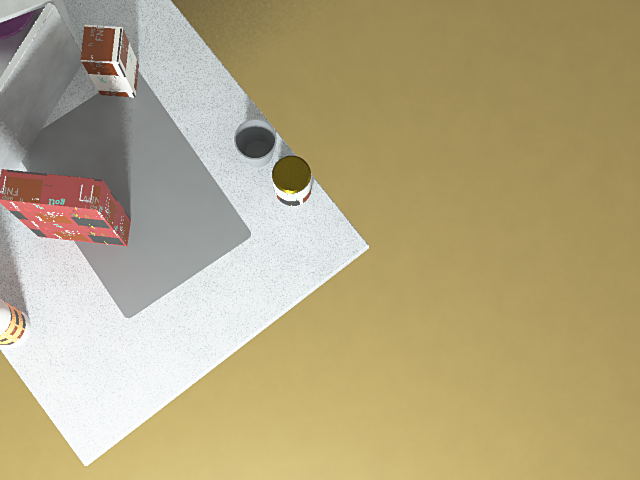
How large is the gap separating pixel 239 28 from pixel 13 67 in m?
1.148

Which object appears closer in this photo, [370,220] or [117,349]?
[117,349]

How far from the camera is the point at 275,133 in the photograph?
2285 millimetres

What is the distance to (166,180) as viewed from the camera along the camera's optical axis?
7.776 feet

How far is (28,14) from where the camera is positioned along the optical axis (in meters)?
2.406

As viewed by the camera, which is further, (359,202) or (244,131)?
(359,202)

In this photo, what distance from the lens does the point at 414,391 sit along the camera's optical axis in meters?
2.999

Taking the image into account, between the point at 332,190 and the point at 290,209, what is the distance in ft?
2.486

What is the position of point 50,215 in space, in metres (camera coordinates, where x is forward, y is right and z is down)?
(2.130, -0.476, -0.043)

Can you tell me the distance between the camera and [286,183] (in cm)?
225.4

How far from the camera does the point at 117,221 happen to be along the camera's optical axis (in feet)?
7.287

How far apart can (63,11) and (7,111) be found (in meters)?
0.263

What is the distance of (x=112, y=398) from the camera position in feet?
7.492

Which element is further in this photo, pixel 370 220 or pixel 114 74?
pixel 370 220

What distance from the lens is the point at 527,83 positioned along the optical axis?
316.2 centimetres

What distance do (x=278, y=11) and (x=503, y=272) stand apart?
91.2 cm

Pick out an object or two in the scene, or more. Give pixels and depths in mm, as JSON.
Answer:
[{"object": "can", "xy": [292, 180], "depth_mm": 2255}, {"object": "box", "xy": [109, 60], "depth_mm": 2208}]

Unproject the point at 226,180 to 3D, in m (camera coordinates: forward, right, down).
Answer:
(2.370, -0.184, -0.117)
